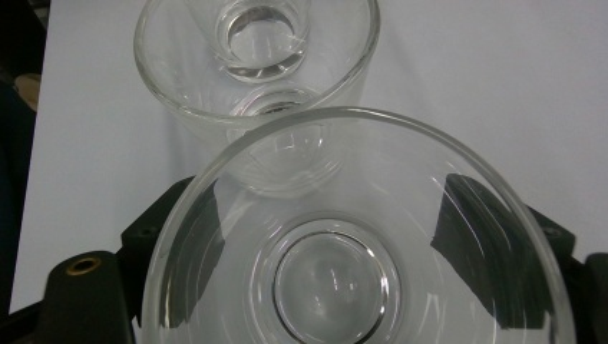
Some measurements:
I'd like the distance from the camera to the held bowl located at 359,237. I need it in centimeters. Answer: 13 centimeters
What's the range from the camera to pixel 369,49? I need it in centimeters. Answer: 19 centimeters
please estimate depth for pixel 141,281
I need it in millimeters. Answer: 66 millimeters
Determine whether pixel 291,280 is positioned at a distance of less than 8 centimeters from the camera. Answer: no
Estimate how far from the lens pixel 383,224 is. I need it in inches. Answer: 5 inches
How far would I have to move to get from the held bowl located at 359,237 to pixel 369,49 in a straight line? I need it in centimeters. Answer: 12 centimeters
